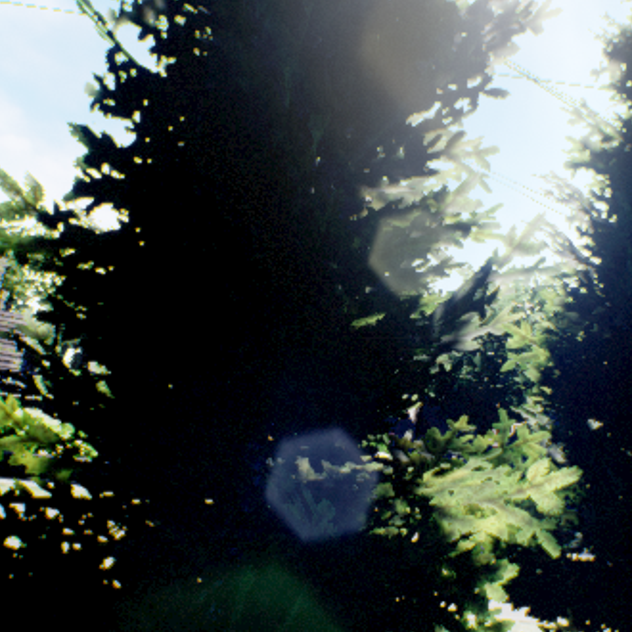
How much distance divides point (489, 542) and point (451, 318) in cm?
368

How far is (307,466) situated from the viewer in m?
5.53

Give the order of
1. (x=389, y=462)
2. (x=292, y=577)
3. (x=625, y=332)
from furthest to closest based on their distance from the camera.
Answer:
(x=625, y=332) → (x=389, y=462) → (x=292, y=577)

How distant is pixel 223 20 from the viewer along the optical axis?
421cm

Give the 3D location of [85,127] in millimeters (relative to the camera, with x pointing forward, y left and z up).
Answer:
(4679, 1620, 1329)

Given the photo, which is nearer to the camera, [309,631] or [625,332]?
[309,631]

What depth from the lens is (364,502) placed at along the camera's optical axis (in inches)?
188

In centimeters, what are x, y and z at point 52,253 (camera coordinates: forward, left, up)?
(492, 197, 45)

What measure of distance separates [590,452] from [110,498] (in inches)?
228

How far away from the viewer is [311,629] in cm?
362

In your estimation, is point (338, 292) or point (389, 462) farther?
point (389, 462)

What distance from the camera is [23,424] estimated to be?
562 centimetres

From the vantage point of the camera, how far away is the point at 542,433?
525 cm

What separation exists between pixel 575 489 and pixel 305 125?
679 cm

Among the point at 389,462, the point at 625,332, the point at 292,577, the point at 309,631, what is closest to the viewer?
the point at 309,631

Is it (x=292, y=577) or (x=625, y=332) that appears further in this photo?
(x=625, y=332)

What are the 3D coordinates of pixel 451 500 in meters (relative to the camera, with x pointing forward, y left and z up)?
(4.47, -1.04, -1.41)

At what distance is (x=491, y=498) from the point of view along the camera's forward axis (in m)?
4.35

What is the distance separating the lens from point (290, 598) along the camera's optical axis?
11.8 feet

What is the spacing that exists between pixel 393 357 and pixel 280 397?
1140mm

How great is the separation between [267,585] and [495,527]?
1726 millimetres

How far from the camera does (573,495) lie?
8804 millimetres

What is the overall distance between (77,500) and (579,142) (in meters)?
7.86
